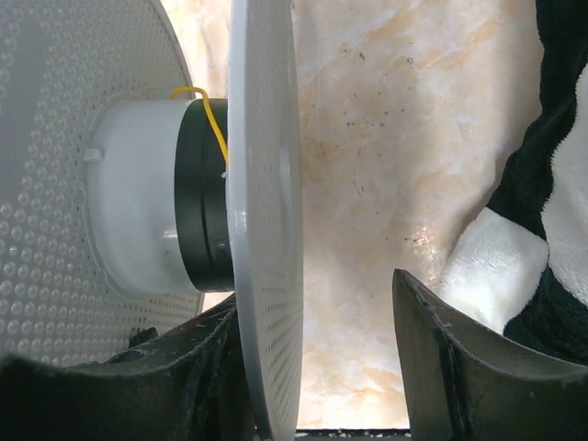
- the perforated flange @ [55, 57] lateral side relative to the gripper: left
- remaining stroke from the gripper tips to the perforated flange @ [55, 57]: 2.5 centimetres
